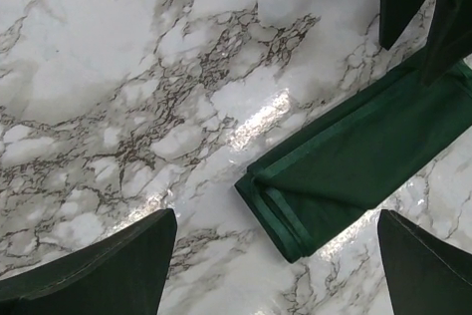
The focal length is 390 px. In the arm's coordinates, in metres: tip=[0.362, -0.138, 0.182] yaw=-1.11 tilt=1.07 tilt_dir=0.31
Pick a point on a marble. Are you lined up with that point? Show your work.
Marble: pixel (146, 56)
Going straight down, the gripper lands at: (229, 229)
Gap right in the picture ≈ -0.068 m
Gap up in the picture ≈ 0.133 m
Picture right, in the arm's axes = (cos(yaw), sin(yaw)) = (cos(-1.11), sin(-1.11)) = (0.445, -0.896)
Picture up, in the arm's axes = (-sin(yaw), cos(yaw)) = (0.896, 0.445)
Move = gap right × picture right + gap up × picture up = -0.068 × (0.445, -0.896) + 0.133 × (0.896, 0.445) = (0.089, 0.120) m
Target = tip + move = (0.362, -0.138) + (0.089, 0.120) = (0.451, -0.018) m
Distance to move = √(0.089² + 0.120²) = 0.149 m
Lined up (within 0.02 m)? 0.149 ≥ 0.02, so no
